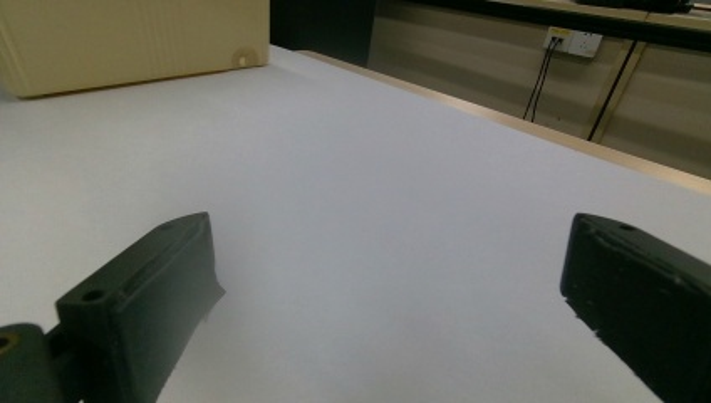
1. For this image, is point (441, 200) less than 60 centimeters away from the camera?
Yes
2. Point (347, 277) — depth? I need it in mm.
Point (347, 277) sits about 217 millimeters away.
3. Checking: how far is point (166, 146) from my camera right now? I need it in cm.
About 33.9 centimeters from the camera.
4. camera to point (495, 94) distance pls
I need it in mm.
1489 millimeters, roughly.
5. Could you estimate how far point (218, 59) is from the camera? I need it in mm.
Approximately 524 millimeters.
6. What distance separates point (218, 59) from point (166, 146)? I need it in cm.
approx 24.2 centimeters
